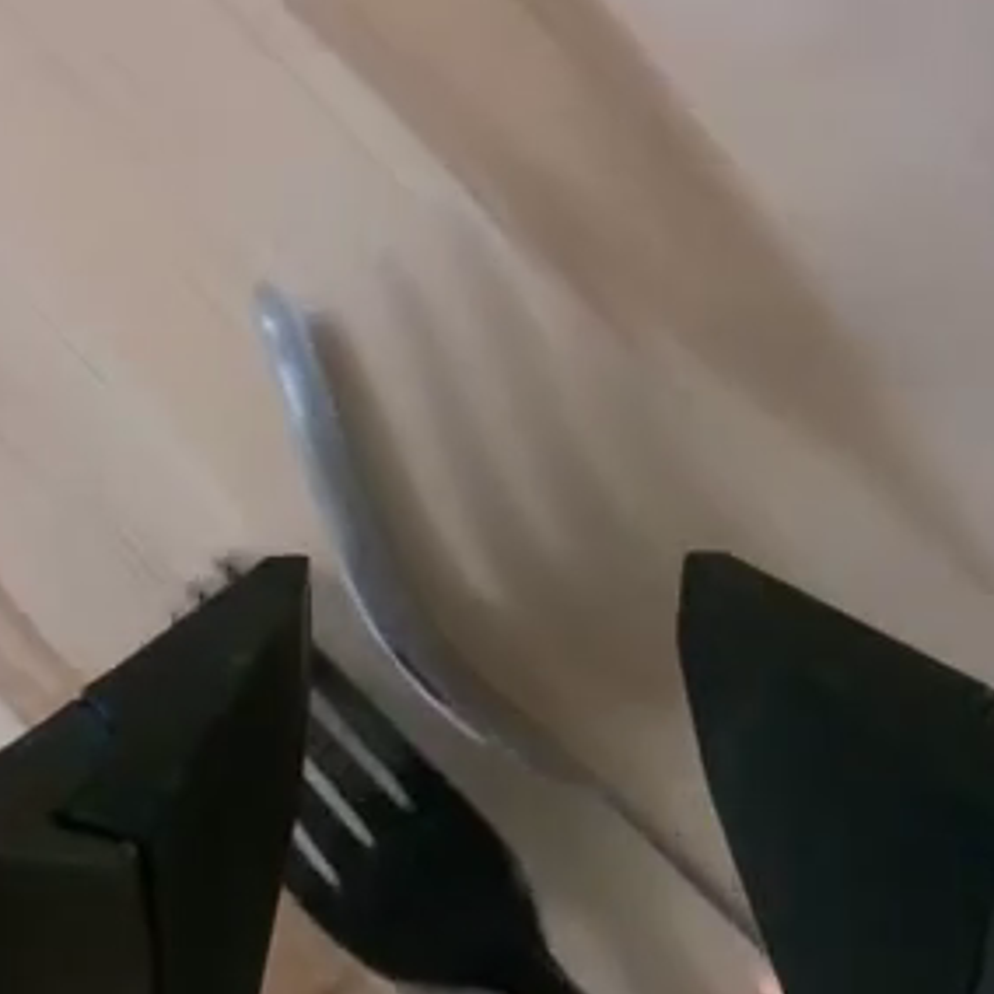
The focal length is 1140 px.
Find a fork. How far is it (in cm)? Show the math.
Location: (407, 880)
Opposite edges: (350, 952), (484, 823)
Span in the image = √((484 - 350)² + (952 - 823)²) = 186 px
True span ≈ 2.5 cm
Distance = focal length · true span / span in the image = 1140 · 2.5 / 186 = 15.3 cm
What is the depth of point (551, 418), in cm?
14.3
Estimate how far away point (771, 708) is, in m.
0.09
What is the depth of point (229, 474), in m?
0.15
